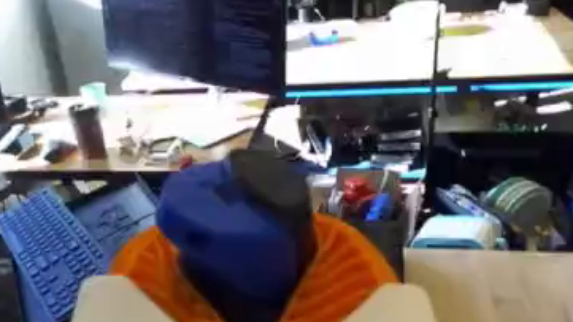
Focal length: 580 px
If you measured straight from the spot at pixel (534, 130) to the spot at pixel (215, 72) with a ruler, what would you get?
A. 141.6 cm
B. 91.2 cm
A. 141.6 cm
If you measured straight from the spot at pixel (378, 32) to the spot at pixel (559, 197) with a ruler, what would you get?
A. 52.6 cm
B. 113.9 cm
B. 113.9 cm
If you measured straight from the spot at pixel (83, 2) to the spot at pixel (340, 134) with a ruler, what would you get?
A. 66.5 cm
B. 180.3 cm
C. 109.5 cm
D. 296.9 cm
B. 180.3 cm
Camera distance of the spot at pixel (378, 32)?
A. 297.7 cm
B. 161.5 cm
A. 297.7 cm
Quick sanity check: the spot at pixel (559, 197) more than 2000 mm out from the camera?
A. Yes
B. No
A. Yes
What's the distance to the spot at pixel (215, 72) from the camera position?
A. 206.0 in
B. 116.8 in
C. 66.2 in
C. 66.2 in
